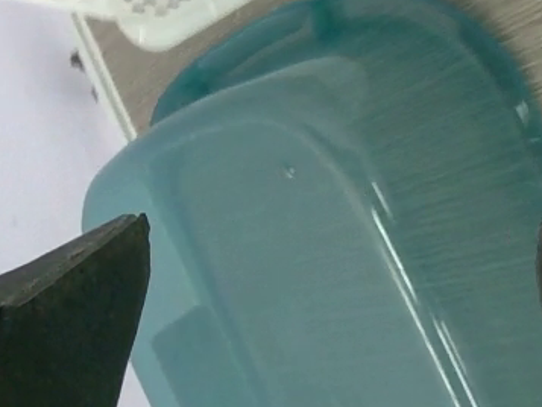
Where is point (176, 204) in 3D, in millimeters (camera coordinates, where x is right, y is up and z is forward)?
(-40, 0, 297)

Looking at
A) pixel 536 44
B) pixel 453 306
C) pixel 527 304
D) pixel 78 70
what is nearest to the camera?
pixel 536 44

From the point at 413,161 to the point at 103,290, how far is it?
0.199 metres

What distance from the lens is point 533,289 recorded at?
280 mm

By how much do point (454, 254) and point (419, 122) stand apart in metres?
0.064

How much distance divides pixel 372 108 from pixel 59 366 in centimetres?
22.0

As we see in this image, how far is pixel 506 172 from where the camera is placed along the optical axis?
0.269 m

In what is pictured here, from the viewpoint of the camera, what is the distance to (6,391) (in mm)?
96

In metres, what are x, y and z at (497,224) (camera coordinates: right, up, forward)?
(0.100, -0.009, 0.281)

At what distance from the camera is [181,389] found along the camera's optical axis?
35.6 cm

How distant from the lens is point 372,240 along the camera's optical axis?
0.224 m

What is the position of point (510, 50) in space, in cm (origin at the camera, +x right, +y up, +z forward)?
(9.6, 6.1, 25.0)

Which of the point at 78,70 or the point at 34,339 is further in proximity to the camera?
the point at 78,70

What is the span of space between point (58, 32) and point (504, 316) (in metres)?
0.376

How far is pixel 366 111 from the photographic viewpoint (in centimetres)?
30.6

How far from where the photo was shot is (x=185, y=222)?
304mm

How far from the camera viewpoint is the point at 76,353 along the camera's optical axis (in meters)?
0.117

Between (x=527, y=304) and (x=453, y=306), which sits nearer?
(x=527, y=304)

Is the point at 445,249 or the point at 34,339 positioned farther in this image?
the point at 445,249

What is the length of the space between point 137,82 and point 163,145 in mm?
146

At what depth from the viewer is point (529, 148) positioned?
0.259 m

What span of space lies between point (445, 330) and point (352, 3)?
6.38 inches

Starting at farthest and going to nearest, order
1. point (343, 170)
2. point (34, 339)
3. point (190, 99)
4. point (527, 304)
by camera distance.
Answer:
1. point (190, 99)
2. point (527, 304)
3. point (343, 170)
4. point (34, 339)
